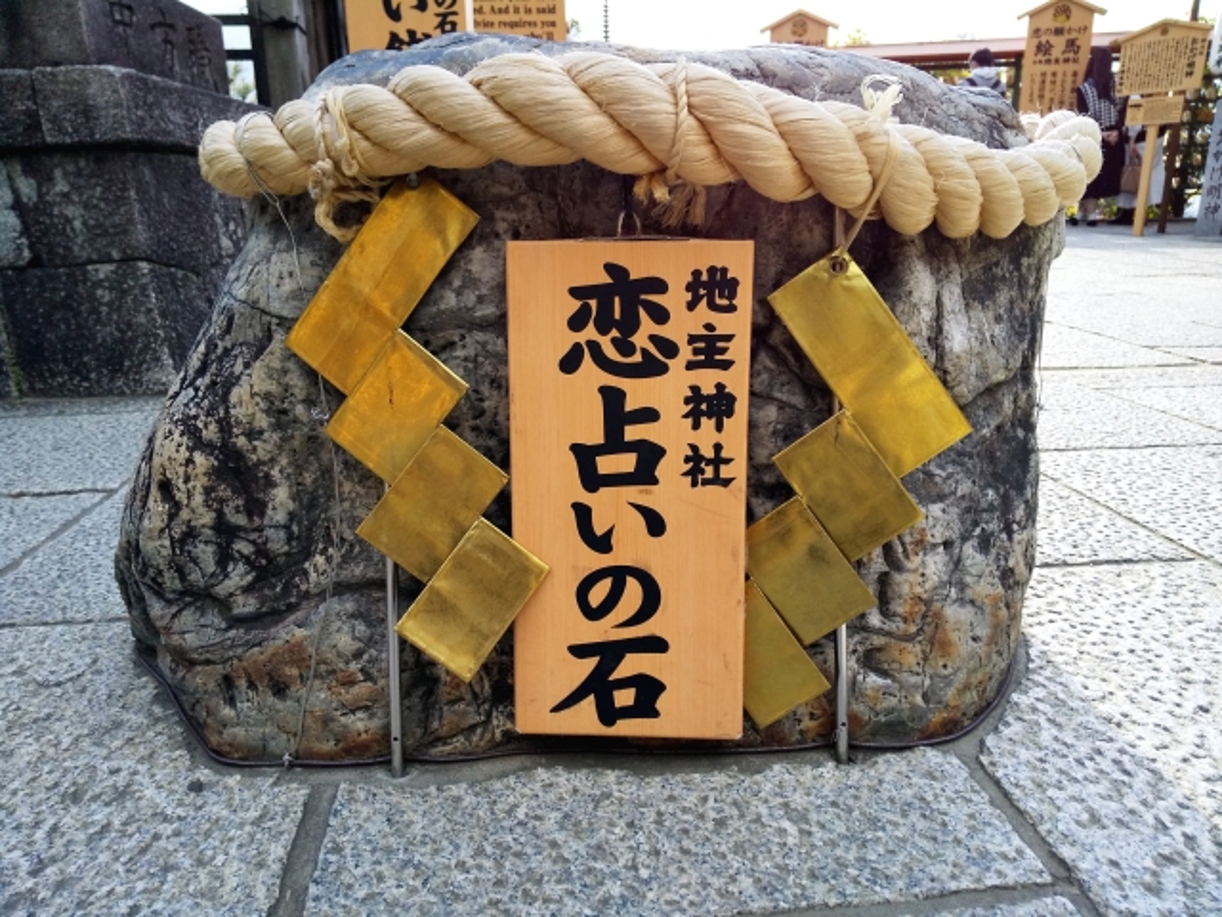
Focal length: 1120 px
Along its longest axis, the gold diamond-shaped metal plate at <871, 363> measures 19.5 centimetres.
The breadth of the large gray boulder is about 84.7 centimetres.
Measured across, the gold diamond-shaped metal plate at <871, 363> comes to 7.9 centimetres.
Of the large gray boulder and the twisted rope knot, the lower depth value goes to the twisted rope knot.
The width of the wooden sign board at <631, 484> is 20.3 centimetres.
Measured along its longest side, the wooden sign board at <631, 484> is about 43.0 centimetres.
